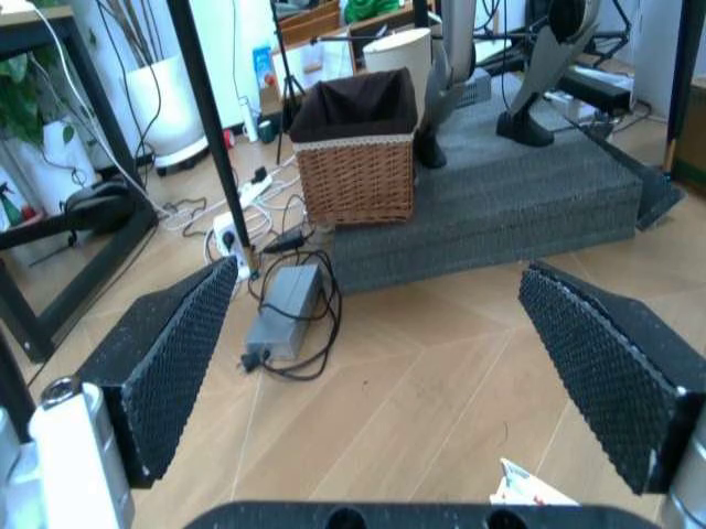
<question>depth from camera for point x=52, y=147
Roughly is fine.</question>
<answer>approx. 220 cm</answer>
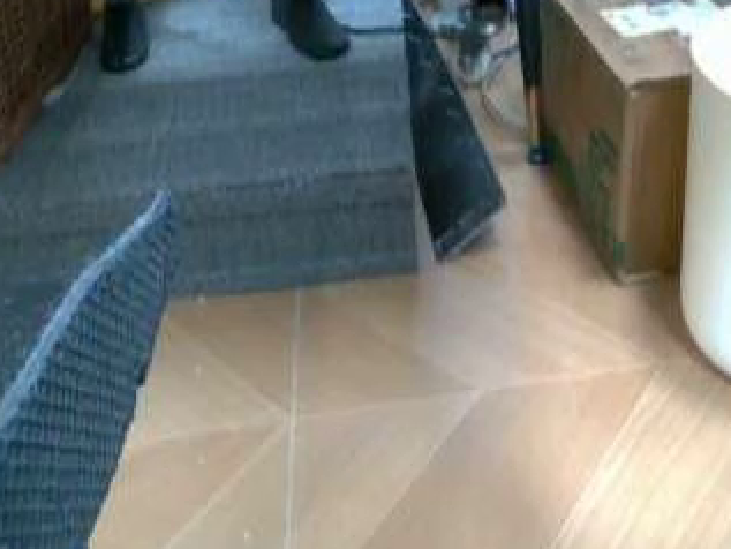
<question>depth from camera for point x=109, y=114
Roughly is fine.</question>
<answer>approx. 110 cm</answer>
